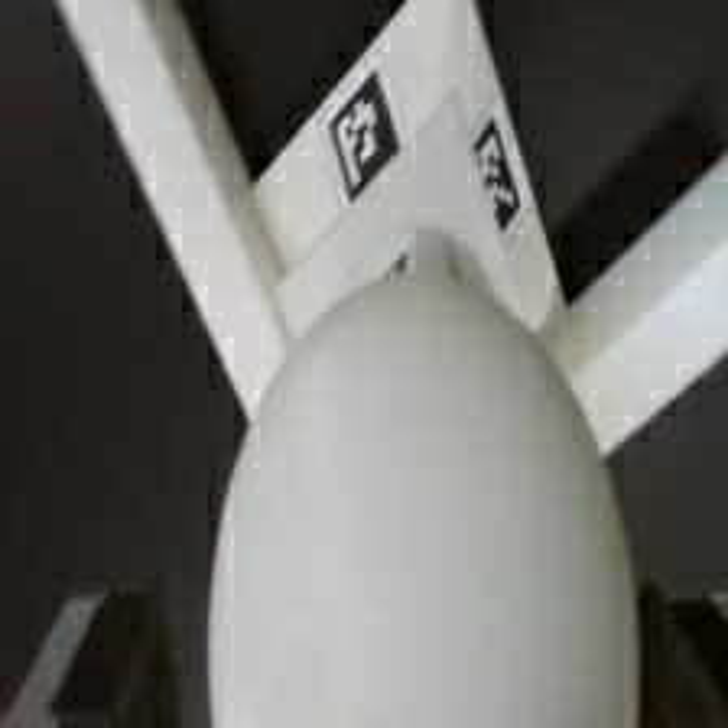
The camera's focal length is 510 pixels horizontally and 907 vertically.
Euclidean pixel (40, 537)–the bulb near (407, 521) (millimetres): 233
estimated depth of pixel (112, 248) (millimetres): 201
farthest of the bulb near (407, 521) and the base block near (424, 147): base block
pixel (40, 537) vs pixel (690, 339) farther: pixel (40, 537)
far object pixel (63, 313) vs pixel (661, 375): pixel (63, 313)
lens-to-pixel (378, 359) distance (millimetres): 64
